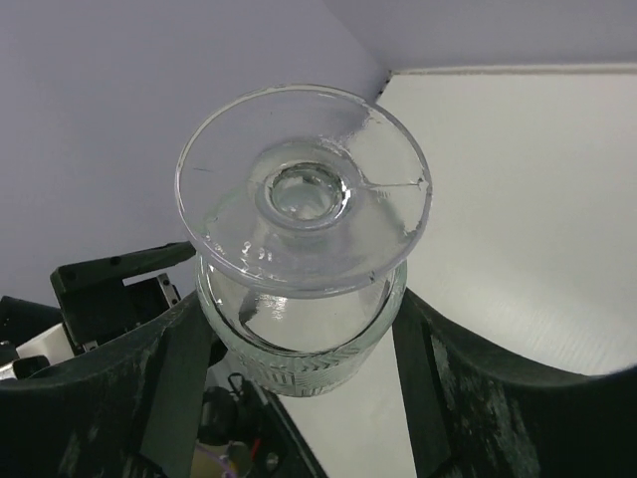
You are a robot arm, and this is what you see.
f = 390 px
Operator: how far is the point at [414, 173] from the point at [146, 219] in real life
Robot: 788 mm.
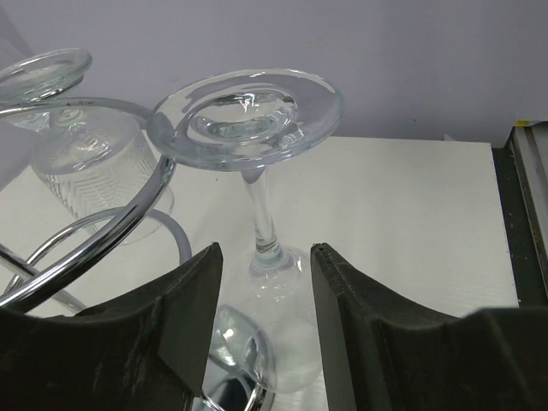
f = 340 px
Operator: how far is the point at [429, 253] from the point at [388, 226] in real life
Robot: 50 mm.
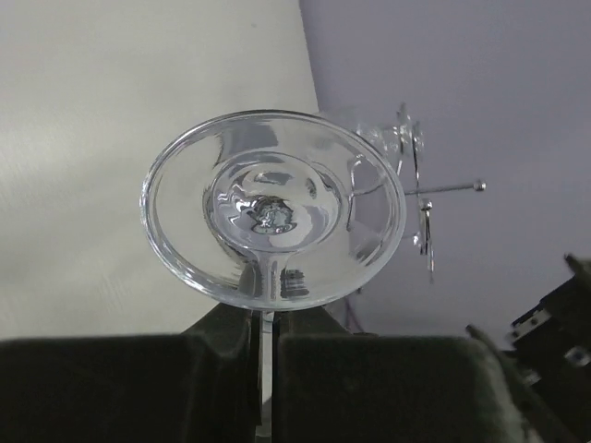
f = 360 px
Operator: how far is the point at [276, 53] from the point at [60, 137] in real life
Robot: 456 mm.
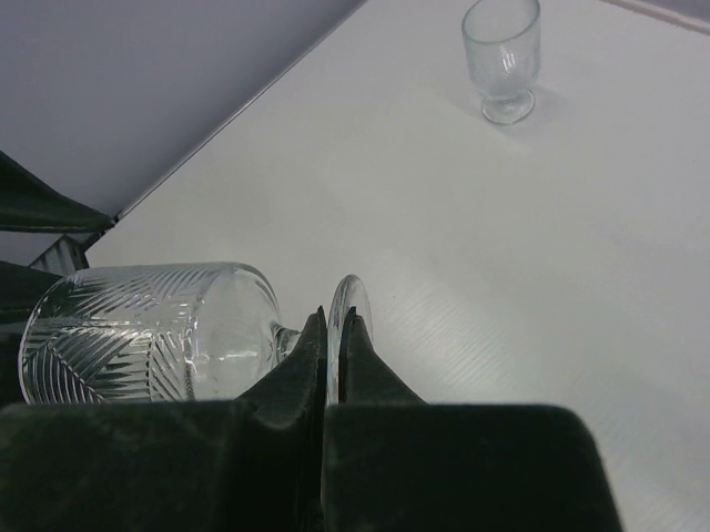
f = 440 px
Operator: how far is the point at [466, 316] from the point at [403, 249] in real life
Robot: 98 mm.
